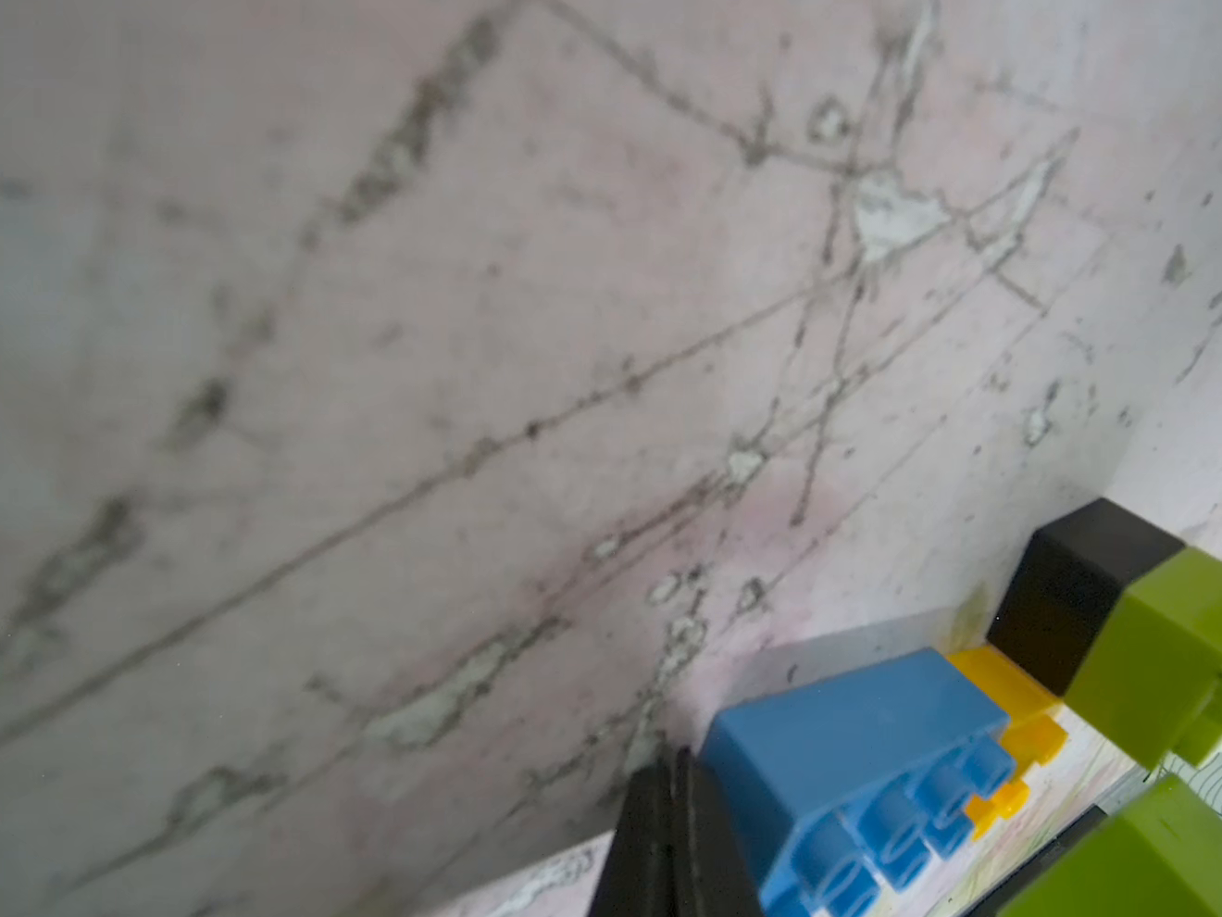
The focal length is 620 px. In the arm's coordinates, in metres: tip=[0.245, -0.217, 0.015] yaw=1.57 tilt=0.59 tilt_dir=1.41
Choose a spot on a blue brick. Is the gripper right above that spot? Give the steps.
Blue brick: pixel (848, 764)
Where the gripper would land: (661, 786)
Error right in the picture ≈ 0.024 m
Error up in the picture ≈ 0.005 m
Picture right, in the arm's axes = (cos(yaw), sin(yaw)) = (cos(1.57), sin(1.57)) = (0.001, 1.000)
Picture up, in the arm's axes = (-sin(yaw), cos(yaw)) = (-1.000, 0.001)
Move = error right × picture right + error up × picture up = 0.024 × (0.001, 1.000) + 0.005 × (-1.000, 0.001) = (-0.005, 0.024) m
Target = tip + move = (0.245, -0.217) + (-0.005, 0.024) = (0.240, -0.193) m
Length of the move = √((-0.005)² + 0.024²) = 0.025 m
Lined up (within 0.02 m)? 0.025 ≥ 0.02, so no
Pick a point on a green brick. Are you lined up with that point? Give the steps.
Green brick: pixel (1163, 908)
Where the gripper would land: (661, 786)
Error right in the picture ≈ 0.058 m
Error up in the picture ≈ -0.012 m
Picture right, in the arm's axes = (cos(yaw), sin(yaw)) = (cos(1.57), sin(1.57)) = (0.001, 1.000)
Picture up, in the arm's axes = (-sin(yaw), cos(yaw)) = (-1.000, 0.001)
Move = error right × picture right + error up × picture up = 0.058 × (0.001, 1.000) + (-0.012) × (-1.000, 0.001) = (0.012, 0.058) m
Target = tip + move = (0.245, -0.217) + (0.012, 0.058) = (0.257, -0.159) m
Length of the move = √(0.012² + 0.058²) = 0.059 m
Lined up (within 0.02 m)? 0.059 ≥ 0.02, so no
